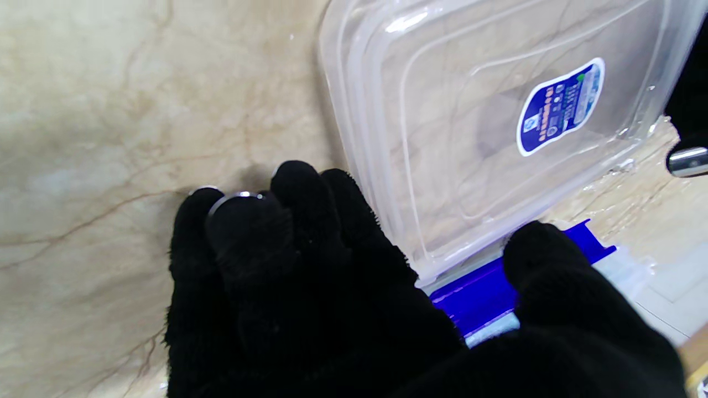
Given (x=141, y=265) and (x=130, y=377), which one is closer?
(x=141, y=265)

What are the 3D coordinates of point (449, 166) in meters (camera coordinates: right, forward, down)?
(0.051, 0.160, -0.017)

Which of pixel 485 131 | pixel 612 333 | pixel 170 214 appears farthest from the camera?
pixel 485 131

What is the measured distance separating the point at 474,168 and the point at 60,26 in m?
0.172

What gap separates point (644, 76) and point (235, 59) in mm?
243

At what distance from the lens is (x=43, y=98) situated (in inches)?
3.10

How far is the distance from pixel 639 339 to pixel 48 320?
189 millimetres

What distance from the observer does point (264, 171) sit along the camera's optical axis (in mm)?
117

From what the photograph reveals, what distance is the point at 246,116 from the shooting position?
103mm

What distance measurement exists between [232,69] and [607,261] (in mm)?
251

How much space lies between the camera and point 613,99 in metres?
0.187

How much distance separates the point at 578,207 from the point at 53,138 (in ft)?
1.050

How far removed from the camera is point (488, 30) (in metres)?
0.123

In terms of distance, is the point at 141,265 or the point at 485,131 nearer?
the point at 141,265

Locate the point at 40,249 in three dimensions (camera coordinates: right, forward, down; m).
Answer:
(-0.105, 0.099, 0.017)

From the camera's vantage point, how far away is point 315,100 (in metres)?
0.110

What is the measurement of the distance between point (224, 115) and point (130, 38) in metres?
0.030

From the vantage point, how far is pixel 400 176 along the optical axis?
5.86 inches

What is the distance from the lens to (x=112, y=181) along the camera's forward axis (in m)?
0.097

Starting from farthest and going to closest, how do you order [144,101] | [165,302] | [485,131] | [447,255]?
[447,255]
[485,131]
[165,302]
[144,101]

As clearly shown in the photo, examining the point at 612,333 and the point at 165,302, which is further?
the point at 165,302

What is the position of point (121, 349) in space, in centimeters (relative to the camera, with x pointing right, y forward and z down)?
(-10.7, 13.7, 7.0)

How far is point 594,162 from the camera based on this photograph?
221mm
